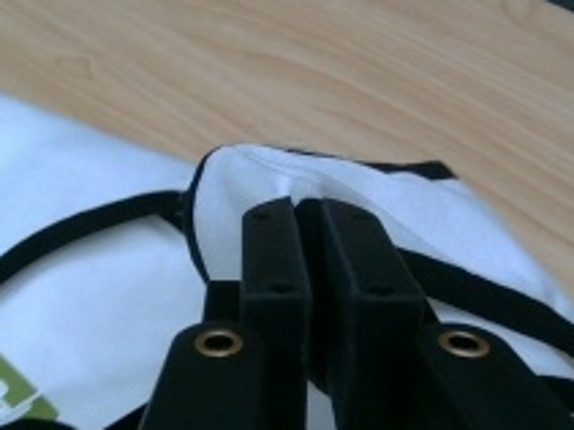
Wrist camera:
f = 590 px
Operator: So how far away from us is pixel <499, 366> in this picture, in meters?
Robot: 0.067m
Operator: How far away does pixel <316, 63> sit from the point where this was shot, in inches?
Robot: 10.5in
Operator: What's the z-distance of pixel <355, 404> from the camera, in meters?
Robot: 0.077m
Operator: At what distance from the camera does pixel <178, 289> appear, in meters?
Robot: 0.187m
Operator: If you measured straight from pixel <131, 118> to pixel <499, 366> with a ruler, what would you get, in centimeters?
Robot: 20.1cm
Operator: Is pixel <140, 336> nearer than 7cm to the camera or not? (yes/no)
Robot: no
